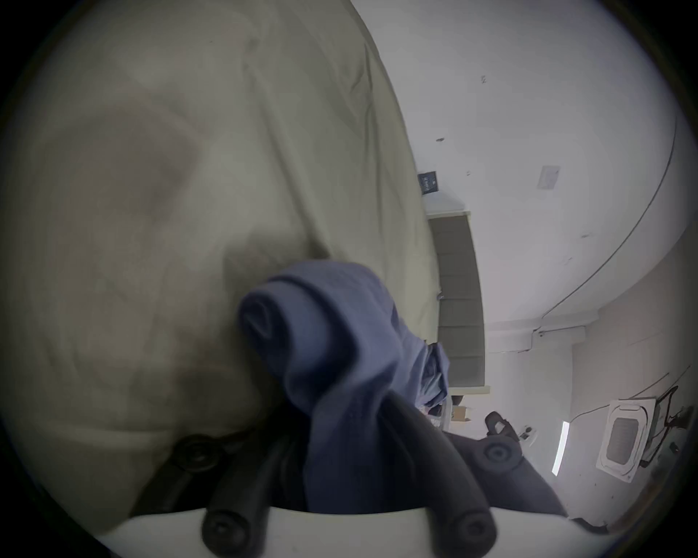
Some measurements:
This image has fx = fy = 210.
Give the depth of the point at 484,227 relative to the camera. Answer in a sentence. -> Its depth is about 1.24 m.
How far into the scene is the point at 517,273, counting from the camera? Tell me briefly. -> Looks like 1.52 m.
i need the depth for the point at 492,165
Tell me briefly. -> Estimated at 0.89 m.
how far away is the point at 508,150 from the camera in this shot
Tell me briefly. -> Close to 0.77 m.
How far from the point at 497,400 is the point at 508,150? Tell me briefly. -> About 2.65 m, straight-line.
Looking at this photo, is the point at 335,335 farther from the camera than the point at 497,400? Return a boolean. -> False
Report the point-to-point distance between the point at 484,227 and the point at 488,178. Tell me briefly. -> Best guess: 0.39 m.
